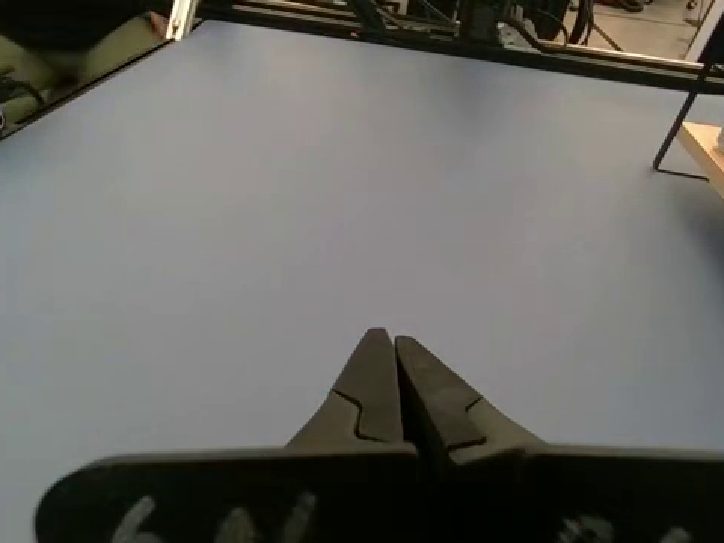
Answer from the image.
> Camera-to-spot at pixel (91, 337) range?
The spot at pixel (91, 337) has a depth from the camera of 21.5 centimetres.
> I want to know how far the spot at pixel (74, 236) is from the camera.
From where the picture was taken, the spot at pixel (74, 236) is about 26.7 centimetres away.
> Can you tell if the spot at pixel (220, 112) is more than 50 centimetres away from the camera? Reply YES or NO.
NO
